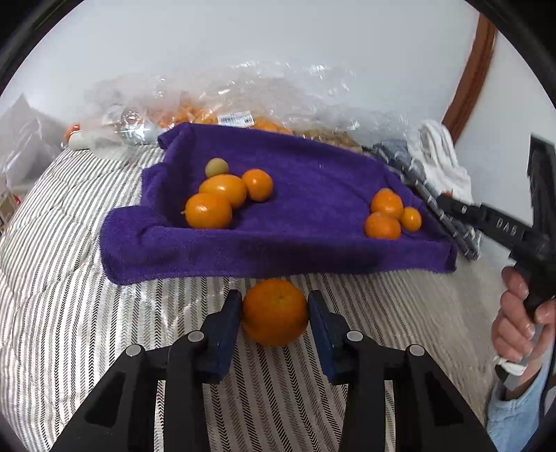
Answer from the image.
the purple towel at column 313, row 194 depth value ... 9.6 inches.
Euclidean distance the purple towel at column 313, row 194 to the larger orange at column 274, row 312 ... 6.8 inches.
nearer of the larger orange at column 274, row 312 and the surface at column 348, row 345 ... The surface at column 348, row 345.
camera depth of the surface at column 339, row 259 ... 6.2 inches.
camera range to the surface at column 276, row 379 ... 4.2 inches.
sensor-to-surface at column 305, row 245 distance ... 5.5 inches.
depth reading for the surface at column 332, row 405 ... 3.9 inches.
